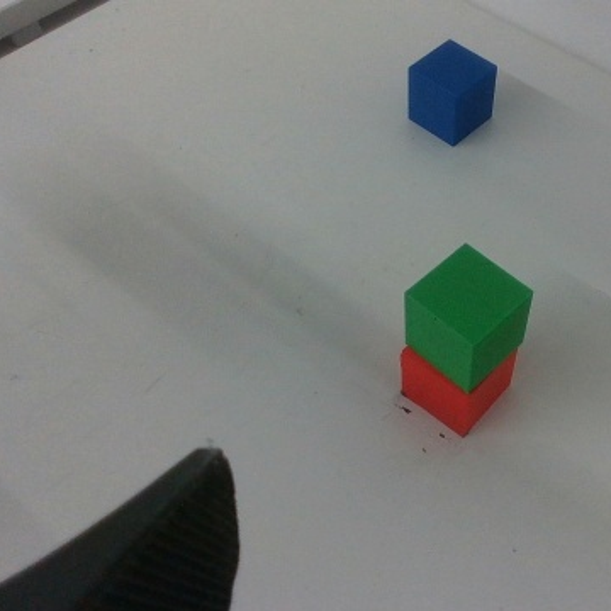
**Question:** Along the viewing direction, how far away is the blue cube located at (452, 75)?
Options: 27.8 centimeters | 286.0 centimeters | 131.6 centimeters | 60.5 centimeters
**Answer:** 60.5 centimeters

**Question:** From the camera, how far is the green cube located at (467, 302)?
Options: 11.5 centimeters | 39.7 centimeters | 17.4 centimeters | 26.3 centimeters
**Answer:** 39.7 centimeters

**Question:** Estimate the blue cube located at (452, 75)'s real width, not how big it looks in the image.
Options: 4.8 centimeters | 7.9 centimeters
**Answer:** 7.9 centimeters

**Question:** would the green cube located at (467, 302) be more than 9 centimeters across
Options: No | Yes
**Answer:** No

